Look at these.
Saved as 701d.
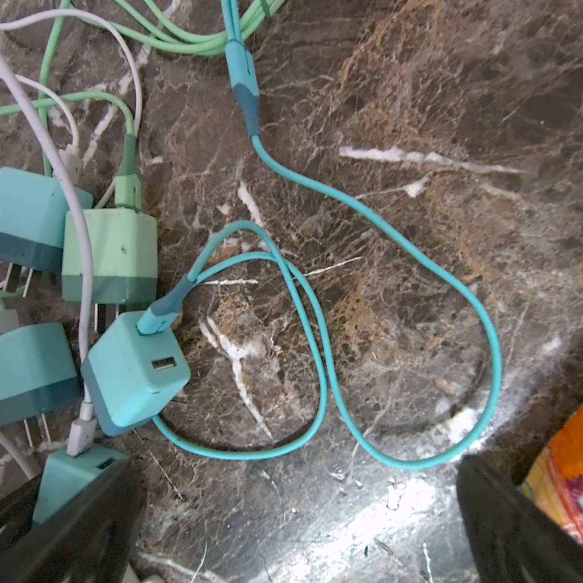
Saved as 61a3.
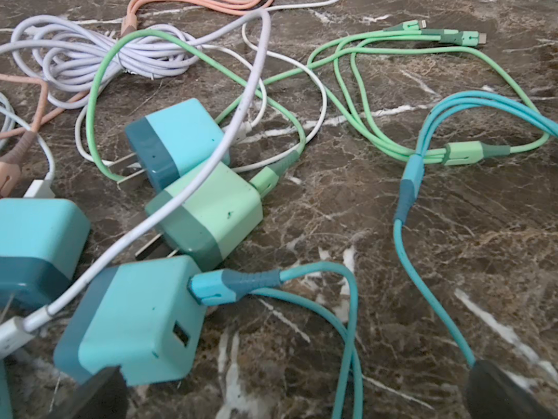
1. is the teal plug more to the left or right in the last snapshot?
left
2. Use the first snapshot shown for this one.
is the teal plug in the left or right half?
left
